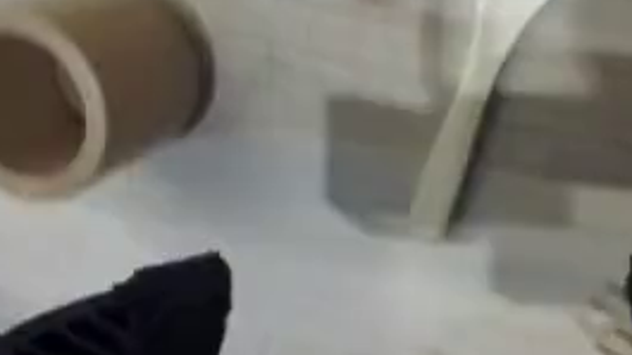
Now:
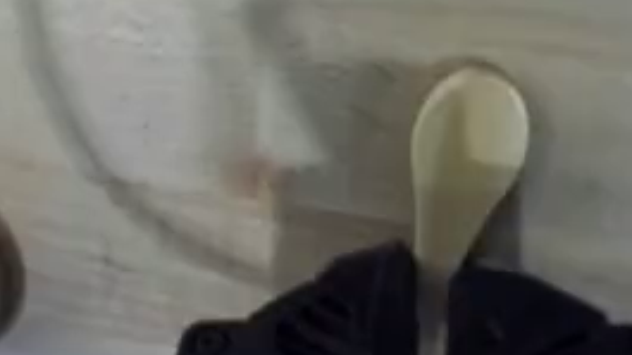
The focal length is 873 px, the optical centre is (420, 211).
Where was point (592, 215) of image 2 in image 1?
out of view
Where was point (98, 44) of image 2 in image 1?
out of view
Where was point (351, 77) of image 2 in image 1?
out of view
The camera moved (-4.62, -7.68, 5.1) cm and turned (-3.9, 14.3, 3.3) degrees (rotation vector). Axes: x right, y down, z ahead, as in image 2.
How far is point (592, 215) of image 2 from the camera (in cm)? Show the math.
Same point in image 1: out of view, so can't triangulate
Depth by eye ≈ 20.7 cm
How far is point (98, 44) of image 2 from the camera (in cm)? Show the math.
Same point in image 1: out of view, so can't triangulate
Depth by eye ≈ 19.0 cm
